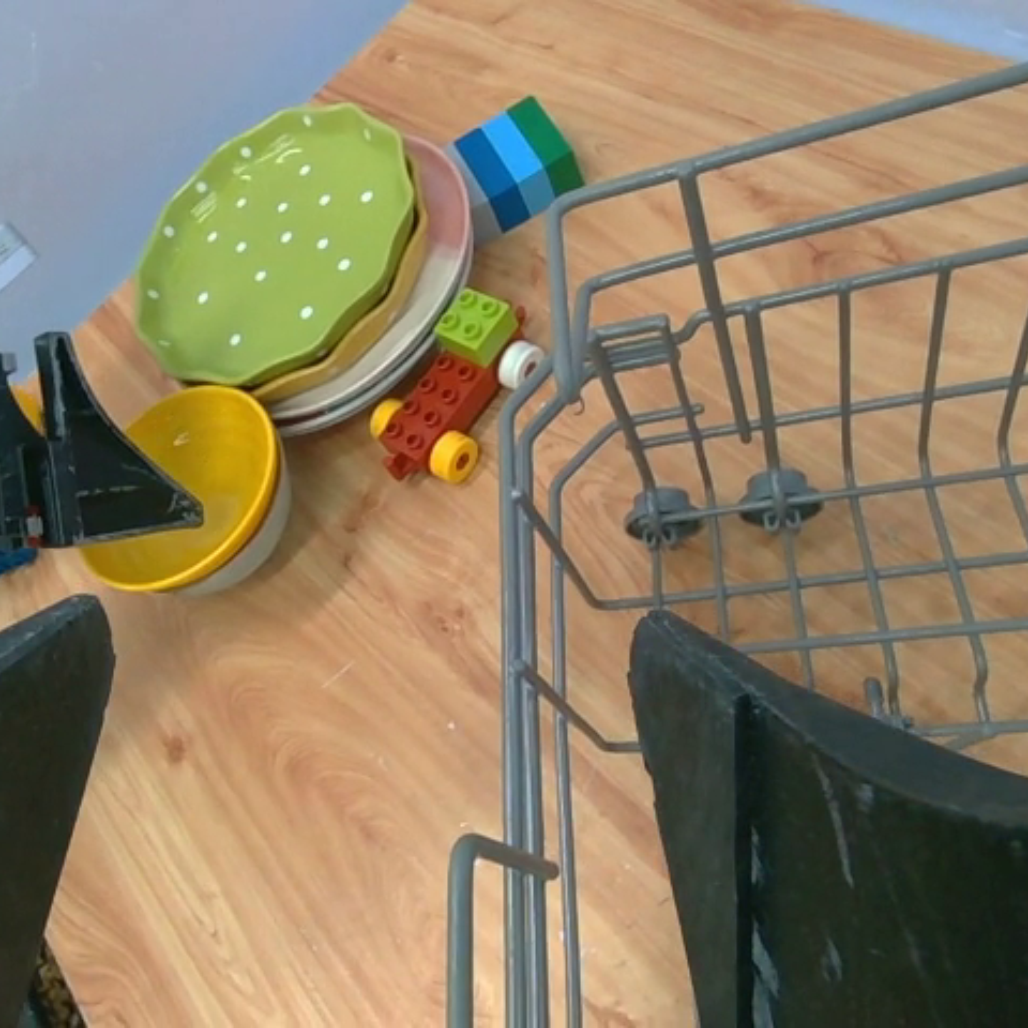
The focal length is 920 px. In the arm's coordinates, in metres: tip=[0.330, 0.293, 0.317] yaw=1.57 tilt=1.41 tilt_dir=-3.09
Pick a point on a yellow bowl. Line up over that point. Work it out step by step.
Yellow bowl: at (202, 433)
Going straight down, the gripper lands at: (648, 878)
Gap right in the picture ~ -0.203 m
Gap up in the picture ~ 0.235 m
Picture right, in the arm's axes = (cos(yaw), sin(yaw)) = (cos(1.57), sin(1.57)) = (0.001, 1.000)
Picture up, in the arm's axes = (-sin(yaw), cos(yaw)) = (-1.000, 0.001)
Move = gap right * picture right + gap up * picture up = -0.203 * (0.001, 1.000) + 0.235 * (-1.000, 0.001) = (-0.235, -0.203) m
Goal = tip + move = (0.330, 0.293) + (-0.235, -0.203) = (0.095, 0.090) m
Distance to move = sqrt((-0.235)**2 + (-0.203)**2) = 0.311 m
Lined up to begin with (within 0.02 m)? 0.311 >= 0.02, so no
